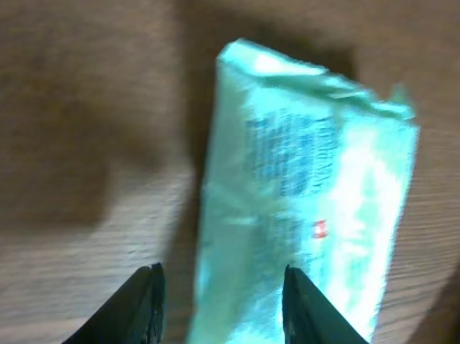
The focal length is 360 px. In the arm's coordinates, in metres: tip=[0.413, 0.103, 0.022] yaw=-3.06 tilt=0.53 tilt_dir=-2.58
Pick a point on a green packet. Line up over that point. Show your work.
Green packet: at (312, 156)
Where the gripper would land: (173, 245)
Error right in the image ~ 0.029 m
Error up in the image ~ 0.034 m
Image right, in the arm's axes = (cos(yaw), sin(yaw)) = (cos(-3.06), sin(-3.06)) = (-0.997, -0.082)
Image up, in the arm's axes = (-sin(yaw), cos(yaw)) = (0.082, -0.997)
Move = error right * image right + error up * image up = 0.029 * (-0.997, -0.082) + 0.034 * (0.082, -0.997) = (-0.026, -0.036) m
Target = tip + move = (0.413, 0.103) + (-0.026, -0.036) = (0.387, 0.067) m
Distance to move = sqrt((-0.026)**2 + (-0.036)**2) = 0.044 m
Already lined up (within 0.02 m)? 0.044 >= 0.02, so no
